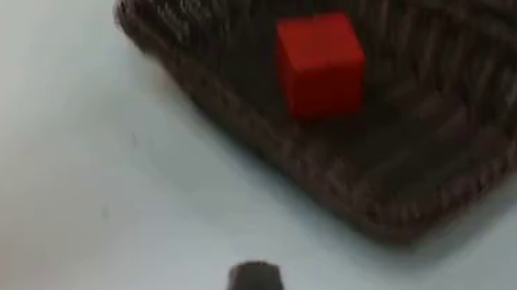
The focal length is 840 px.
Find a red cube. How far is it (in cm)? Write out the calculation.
Position in the image: (321, 58)
Opposite edges: (315, 17), (329, 115)
Apparent size = sqrt((329 - 315)^2 + (115 - 17)^2) = 99 px
Physical size ≈ 6.7 cm
Depth = focal length * physical size / apparent size = 840 * 6.7 / 99 = 56.8 cm
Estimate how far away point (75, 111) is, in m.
0.600
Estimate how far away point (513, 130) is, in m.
0.551
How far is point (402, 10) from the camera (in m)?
0.608
